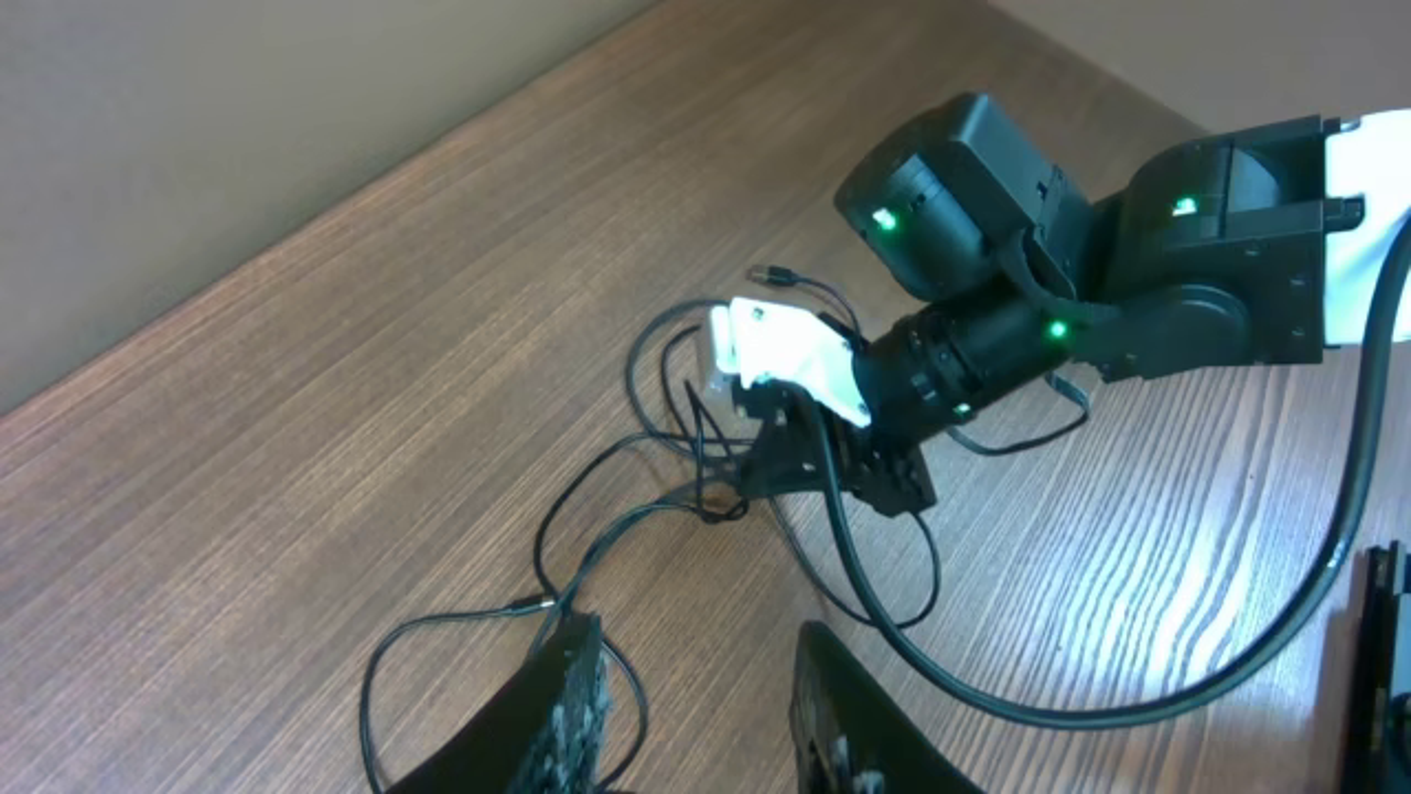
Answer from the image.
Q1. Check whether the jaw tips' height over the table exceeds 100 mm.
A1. yes

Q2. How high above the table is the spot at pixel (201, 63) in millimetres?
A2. 119 mm

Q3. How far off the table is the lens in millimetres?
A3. 406 mm

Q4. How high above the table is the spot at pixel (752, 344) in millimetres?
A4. 148 mm

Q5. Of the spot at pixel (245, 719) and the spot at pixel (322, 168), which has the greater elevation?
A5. the spot at pixel (322, 168)

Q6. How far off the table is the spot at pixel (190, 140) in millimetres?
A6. 82 mm

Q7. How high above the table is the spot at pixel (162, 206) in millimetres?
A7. 54 mm

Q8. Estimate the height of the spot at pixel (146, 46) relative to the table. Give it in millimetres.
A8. 138 mm

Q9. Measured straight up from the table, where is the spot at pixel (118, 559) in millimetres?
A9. 0 mm

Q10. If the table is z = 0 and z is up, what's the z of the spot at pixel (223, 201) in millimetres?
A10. 37 mm

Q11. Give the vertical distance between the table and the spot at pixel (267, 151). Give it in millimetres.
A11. 51 mm

